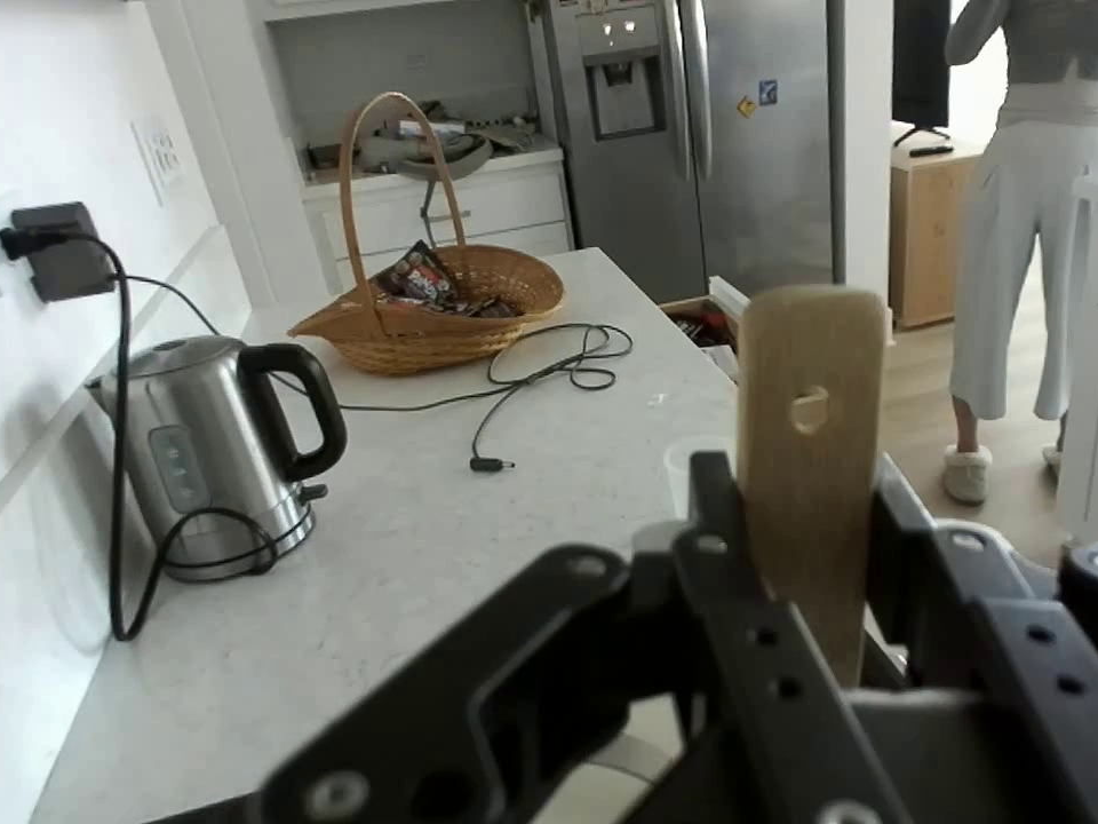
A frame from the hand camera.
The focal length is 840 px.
If a horizontal line swept up the image from its bottom edge, which would it touch first, the steel refrigerator or the handle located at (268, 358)? the handle
One person says the steel refrigerator is left of the handle in the camera view; another says right. Which word did the mistaken person use: left or right? left
If the handle were pushed straight toward the steel refrigerator, which way would it move from the camera's view, left or right? right
If an editor dragged the two together until they overlapped, respecting occlusion by depth, which of the kettle or the steel refrigerator would get covered? the steel refrigerator
With y measured upward from the image's bottom edge, is the y of the handle less than the y of the steel refrigerator? yes
If the camera may only move in a straight line, which of the handle or the steel refrigerator is the shorter trip to bump? the handle
